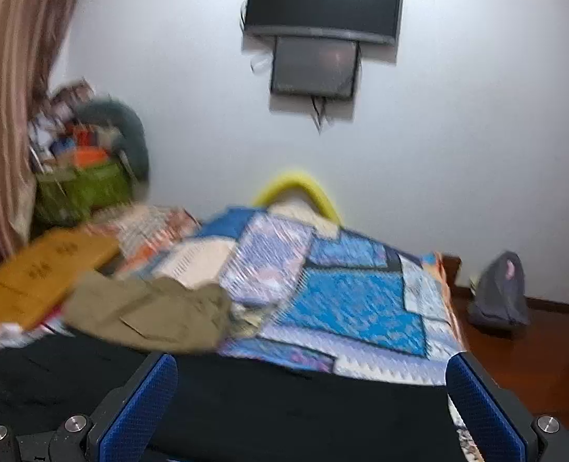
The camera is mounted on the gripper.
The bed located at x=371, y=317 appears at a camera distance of 52.4 cm.
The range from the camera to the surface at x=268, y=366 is 39.2 cm.
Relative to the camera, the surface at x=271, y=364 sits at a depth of 39.7 cm.
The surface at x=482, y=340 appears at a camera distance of 128.8 cm.
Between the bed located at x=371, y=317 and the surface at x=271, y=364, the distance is 21.1 cm.
